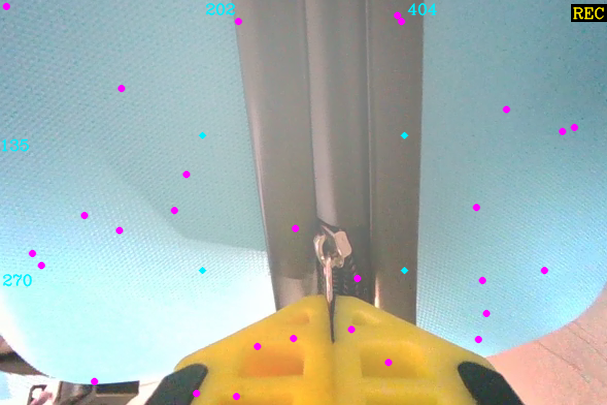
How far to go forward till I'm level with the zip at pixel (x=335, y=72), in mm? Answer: About 16 millimeters
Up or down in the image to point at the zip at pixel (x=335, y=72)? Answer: Up
